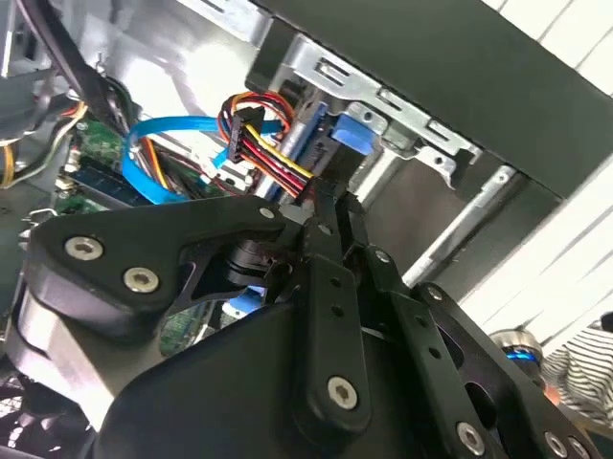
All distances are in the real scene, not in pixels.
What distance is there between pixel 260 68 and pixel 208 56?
0.603ft

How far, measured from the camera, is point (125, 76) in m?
0.301

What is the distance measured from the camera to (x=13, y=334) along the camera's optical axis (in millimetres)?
75

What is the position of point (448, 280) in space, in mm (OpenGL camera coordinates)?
(65, -24, -171)

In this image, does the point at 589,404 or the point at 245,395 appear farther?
the point at 589,404

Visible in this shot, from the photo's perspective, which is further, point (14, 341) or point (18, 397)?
point (18, 397)

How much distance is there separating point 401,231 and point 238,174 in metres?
0.154

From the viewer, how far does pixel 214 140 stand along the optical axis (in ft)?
1.060

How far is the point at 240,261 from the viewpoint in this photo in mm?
108

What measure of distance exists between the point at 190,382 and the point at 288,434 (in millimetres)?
18

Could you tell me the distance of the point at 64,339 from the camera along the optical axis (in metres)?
0.066

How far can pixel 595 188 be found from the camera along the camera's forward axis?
330 mm

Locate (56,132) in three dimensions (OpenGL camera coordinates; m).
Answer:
(-0.201, 0.078, -0.305)

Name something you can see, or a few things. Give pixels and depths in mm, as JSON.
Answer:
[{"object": "blue-railed disk", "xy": [346, 133], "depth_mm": 151}]

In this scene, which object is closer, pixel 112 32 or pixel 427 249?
pixel 427 249

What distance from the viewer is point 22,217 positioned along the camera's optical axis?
1.038 feet

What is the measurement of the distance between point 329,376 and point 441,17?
0.114 m

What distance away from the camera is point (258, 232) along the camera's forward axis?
4.25 inches
